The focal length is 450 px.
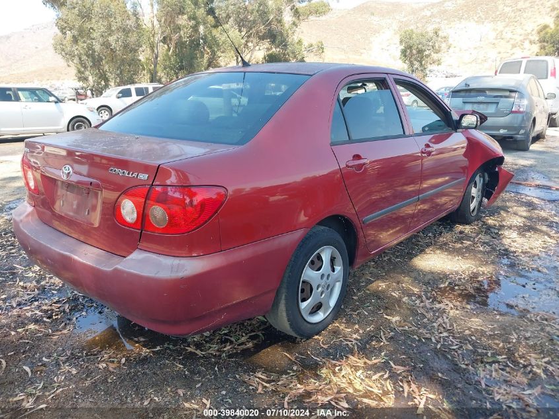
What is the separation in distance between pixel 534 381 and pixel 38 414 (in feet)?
8.35

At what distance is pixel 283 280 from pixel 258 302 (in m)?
0.19

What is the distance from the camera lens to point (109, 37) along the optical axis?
2481cm

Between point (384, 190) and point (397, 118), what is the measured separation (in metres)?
0.70

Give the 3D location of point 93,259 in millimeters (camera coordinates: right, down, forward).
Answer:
(-936, 253, 2257)

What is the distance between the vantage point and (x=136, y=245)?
84.9 inches

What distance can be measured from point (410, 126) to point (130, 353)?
261 cm

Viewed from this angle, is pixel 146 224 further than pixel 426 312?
No

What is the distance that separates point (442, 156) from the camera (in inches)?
153

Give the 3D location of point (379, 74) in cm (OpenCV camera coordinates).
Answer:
(77, -104, 346)

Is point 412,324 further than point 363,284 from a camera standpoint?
No

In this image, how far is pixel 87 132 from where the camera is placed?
2921mm

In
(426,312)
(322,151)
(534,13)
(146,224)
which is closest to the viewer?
(146,224)

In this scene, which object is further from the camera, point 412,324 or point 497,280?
point 497,280

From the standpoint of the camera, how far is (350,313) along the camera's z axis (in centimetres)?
313

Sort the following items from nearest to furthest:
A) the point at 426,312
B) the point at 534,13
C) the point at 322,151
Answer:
1. the point at 322,151
2. the point at 426,312
3. the point at 534,13

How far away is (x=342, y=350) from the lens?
270cm

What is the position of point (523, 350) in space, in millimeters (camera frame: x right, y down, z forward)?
(1462, 845, 2696)

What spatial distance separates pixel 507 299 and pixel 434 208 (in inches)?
39.4

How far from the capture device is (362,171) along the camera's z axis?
2891 mm

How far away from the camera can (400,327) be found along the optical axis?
2.93 metres

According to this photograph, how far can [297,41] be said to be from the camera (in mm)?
39002

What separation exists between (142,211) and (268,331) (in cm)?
125
